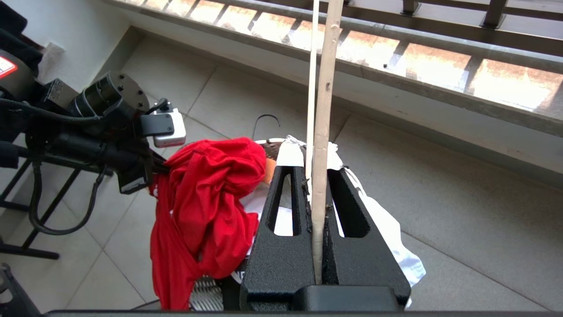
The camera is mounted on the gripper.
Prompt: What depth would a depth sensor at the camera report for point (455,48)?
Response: approximately 488 millimeters

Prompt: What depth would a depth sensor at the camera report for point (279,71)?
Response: approximately 847 millimeters

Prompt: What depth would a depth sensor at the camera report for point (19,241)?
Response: approximately 1305 millimeters

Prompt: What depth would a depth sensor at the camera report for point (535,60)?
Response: approximately 431 millimeters

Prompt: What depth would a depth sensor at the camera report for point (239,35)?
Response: approximately 737 millimeters

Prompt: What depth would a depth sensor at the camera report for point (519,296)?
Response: approximately 563 millimeters

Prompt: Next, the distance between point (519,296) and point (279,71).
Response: approximately 772 millimeters

